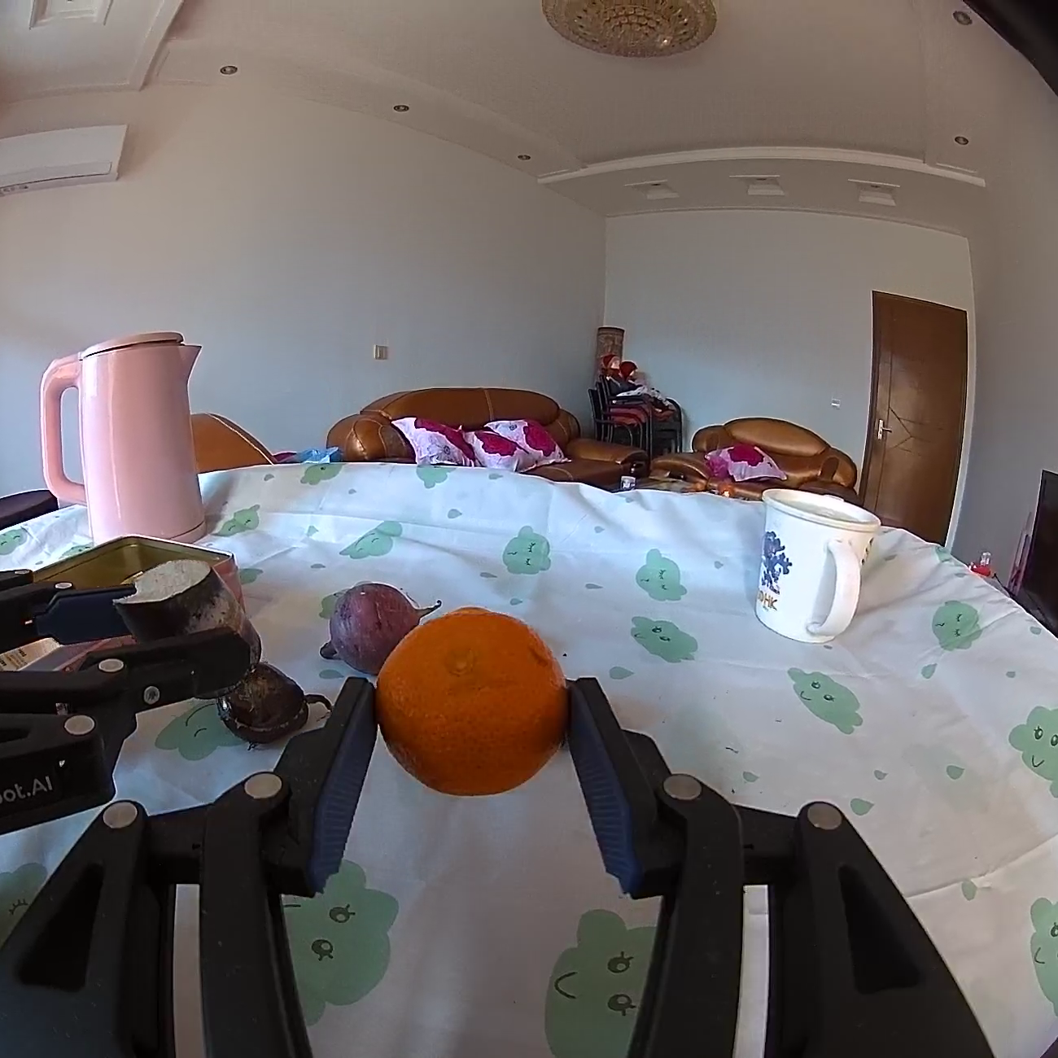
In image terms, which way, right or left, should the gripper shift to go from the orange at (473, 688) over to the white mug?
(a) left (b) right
(b) right

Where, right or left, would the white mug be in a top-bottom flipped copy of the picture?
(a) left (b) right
(b) right

